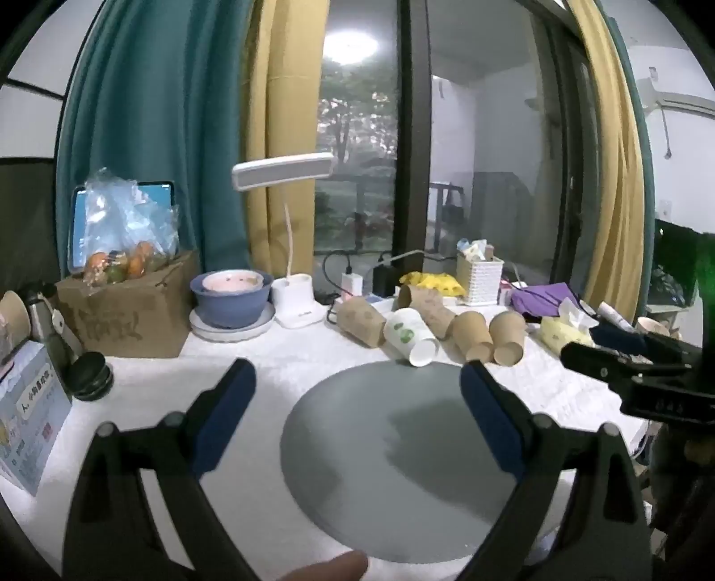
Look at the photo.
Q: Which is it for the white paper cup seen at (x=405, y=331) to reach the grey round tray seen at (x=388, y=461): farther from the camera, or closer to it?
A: Closer.
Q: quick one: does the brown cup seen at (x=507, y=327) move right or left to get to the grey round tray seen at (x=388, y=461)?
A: Left.
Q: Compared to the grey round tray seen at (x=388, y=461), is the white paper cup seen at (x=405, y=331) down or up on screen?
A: Up.
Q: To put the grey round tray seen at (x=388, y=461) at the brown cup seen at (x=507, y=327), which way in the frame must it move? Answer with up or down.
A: Up.
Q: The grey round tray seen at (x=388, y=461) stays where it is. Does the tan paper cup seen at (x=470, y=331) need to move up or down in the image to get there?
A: Down.
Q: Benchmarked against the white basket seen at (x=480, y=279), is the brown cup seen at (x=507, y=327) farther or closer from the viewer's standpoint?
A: Closer.
